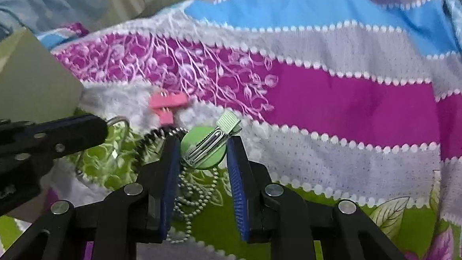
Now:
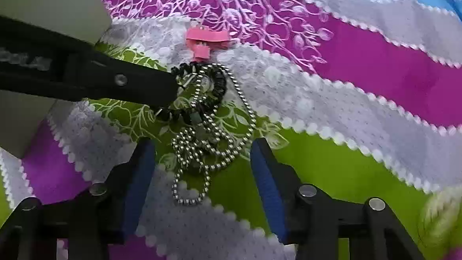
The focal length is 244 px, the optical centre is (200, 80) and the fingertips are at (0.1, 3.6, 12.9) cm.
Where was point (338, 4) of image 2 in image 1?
[282, 47]
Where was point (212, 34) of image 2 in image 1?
[172, 98]
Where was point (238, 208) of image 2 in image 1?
[214, 242]
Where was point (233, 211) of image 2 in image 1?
[212, 244]
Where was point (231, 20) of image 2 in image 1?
[187, 76]
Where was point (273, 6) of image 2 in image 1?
[222, 59]
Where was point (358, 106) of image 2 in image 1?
[302, 148]
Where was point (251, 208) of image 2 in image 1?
[223, 241]
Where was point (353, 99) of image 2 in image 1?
[297, 142]
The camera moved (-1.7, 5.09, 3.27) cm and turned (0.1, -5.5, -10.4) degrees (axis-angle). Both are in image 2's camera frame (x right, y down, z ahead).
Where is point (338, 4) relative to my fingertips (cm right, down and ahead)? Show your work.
Match in image 1: (282, 47)
Lens distortion: too large to triangulate
Depth ~ 18.8 cm
Right of the camera ~ 12.6 cm
Down from the camera ~ -6.8 cm
Offset = (right, down, depth) - fingertips = (12.6, -6.8, 18.8) - (0.1, 3.6, 12.9) = (12.5, -10.4, 5.9) cm
Between the fingers? no
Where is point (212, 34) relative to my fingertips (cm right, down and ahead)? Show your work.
Match in image 1: (172, 98)
Lens distortion: small
Without the rotation = (172, 98) rotated by (-0.1, 5.5, 10.4) degrees = (193, 95)
Shift in y = 95 - 34 = 61 px
Pixels from centre = 95 - 80 = 15 px
Depth = (focal length * move down - pixels from centre * move ahead) / shift = (244 * 5.09 - 15 * 3.27) / 61 = (1241.96 - 49.05) / 61 = 1192.91 / 61 = 19.6 cm
Right of the camera = (x - centre x) * depth / focal length = (212 - 200) * 19.6 / 244 = 1.0 cm
Down from the camera = (y - centre y) * depth / focal length = (34 - 80) * 19.6 / 244 = -3.7 cm
Offset = (right, down, depth) - fingertips = (1.0, -3.7, 19.6) - (0.1, 3.6, 12.9) = (0.9, -7.3, 6.7) cm
Between the fingers? no
